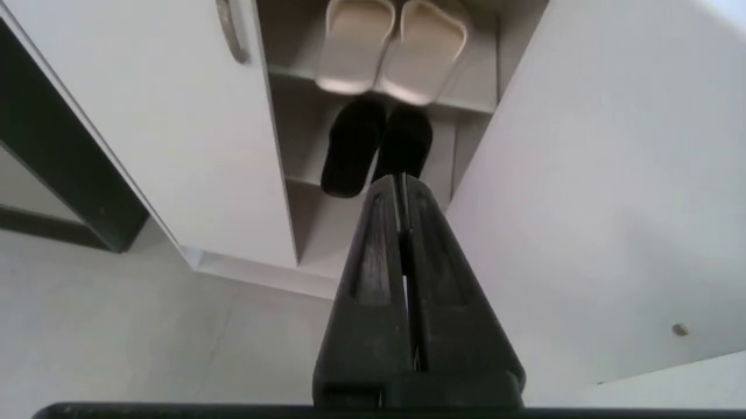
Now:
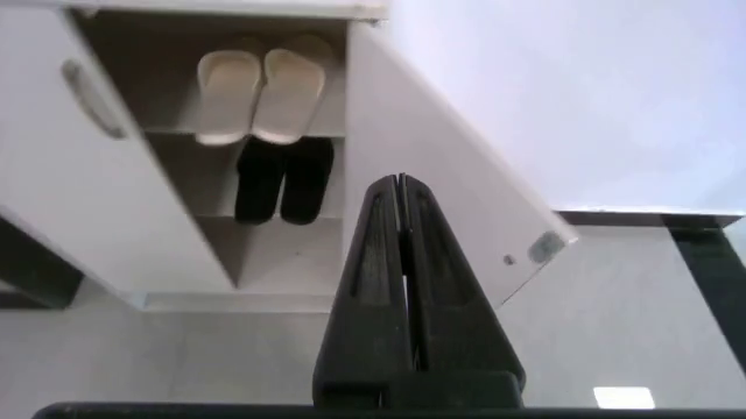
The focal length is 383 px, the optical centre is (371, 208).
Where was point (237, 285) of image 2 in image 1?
[300, 261]
